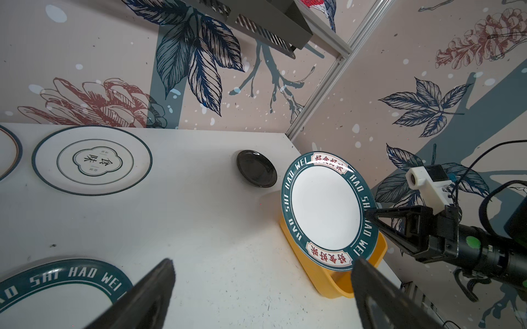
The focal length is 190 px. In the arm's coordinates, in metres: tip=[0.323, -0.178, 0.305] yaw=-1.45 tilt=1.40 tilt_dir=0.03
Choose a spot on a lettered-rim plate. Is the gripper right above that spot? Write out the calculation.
Lettered-rim plate: at (361, 248)
Spot straight below the gripper: below the picture
Error right in the picture ≈ 0.229 m
Error up in the picture ≈ 0.109 m
Picture right, in the arm's axes = (cos(yaw), sin(yaw)) = (cos(-1.45), sin(-1.45)) = (0.121, -0.993)
Picture up, in the arm's axes = (-sin(yaw), cos(yaw)) = (0.993, 0.121)
Move = error right × picture right + error up × picture up = 0.229 × (0.121, -0.993) + 0.109 × (0.993, 0.121) = (0.136, -0.214) m
Target = tip + move = (0.323, -0.178) + (0.136, -0.214) = (0.459, -0.392) m
Length of the move = √(0.136² + (-0.214)²) = 0.254 m
Lined up (within 0.02 m)? 0.254 ≥ 0.02, so no
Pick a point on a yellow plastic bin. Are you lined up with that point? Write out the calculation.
Yellow plastic bin: at (332, 282)
Spot straight below the gripper: below the picture
Error right in the picture ≈ 0.289 m
Error up in the picture ≈ 0.118 m
Picture right, in the arm's axes = (cos(yaw), sin(yaw)) = (cos(-1.45), sin(-1.45)) = (0.121, -0.993)
Picture up, in the arm's axes = (-sin(yaw), cos(yaw)) = (0.993, 0.121)
Move = error right × picture right + error up × picture up = 0.289 × (0.121, -0.993) + 0.118 × (0.993, 0.121) = (0.152, -0.273) m
Target = tip + move = (0.323, -0.178) + (0.152, -0.273) = (0.475, -0.451) m
Length of the move = √(0.152² + (-0.273)²) = 0.312 m
Lined up (within 0.02 m)? 0.312 ≥ 0.02, so no
